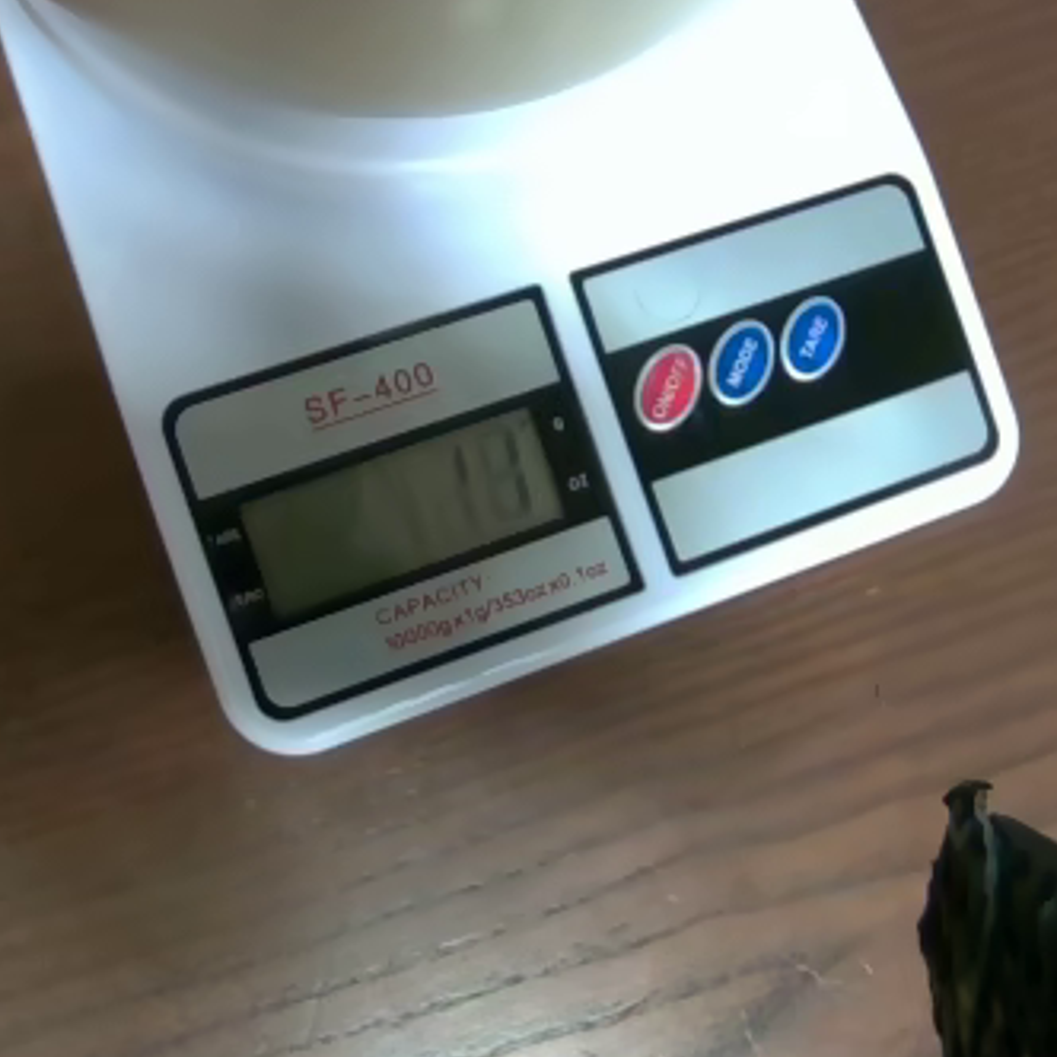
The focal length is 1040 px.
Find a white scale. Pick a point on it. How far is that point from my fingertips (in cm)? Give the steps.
Where the fingertips would meet: at (437, 873), depth ≈ 9.5 cm
White scale: at (549, 351), depth ≈ 17.5 cm
Ahead = object depth − fingertip depth = 17.5 − 9.5 = 8.0 cm
Right of the fingertips ≈ 1.8 cm
Down from the fingertips ≈ -6.0 cm
Distance = √(ahead² + right² + down²) = √(8.0² + 1.8² + (-6.0)²) = 10.2 cm
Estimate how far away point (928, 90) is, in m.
0.215
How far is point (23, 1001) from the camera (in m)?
0.170
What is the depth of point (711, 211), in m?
0.180
